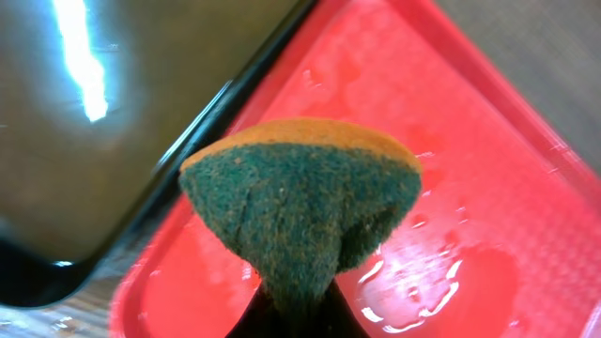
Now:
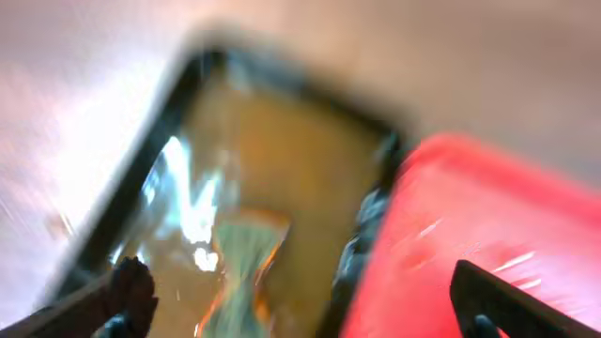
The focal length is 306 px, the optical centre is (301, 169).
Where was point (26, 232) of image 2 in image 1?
out of view
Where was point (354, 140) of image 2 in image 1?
out of view
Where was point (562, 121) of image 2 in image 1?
[506, 31]
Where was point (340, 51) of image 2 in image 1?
out of view
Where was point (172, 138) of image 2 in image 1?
out of view
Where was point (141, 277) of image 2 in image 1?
on the gripper
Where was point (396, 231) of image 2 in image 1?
[302, 78]
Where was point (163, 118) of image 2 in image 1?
out of view
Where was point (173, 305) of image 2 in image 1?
out of view
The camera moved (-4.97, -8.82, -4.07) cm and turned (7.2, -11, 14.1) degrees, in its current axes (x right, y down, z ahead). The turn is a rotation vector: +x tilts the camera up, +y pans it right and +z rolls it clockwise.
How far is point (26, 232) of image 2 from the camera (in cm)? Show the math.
In image 1: out of view, so can't triangulate
Estimated depth ≈ 22.3 cm
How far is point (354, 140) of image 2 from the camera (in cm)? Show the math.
In image 1: out of view, so can't triangulate
Estimated depth ≈ 25.1 cm
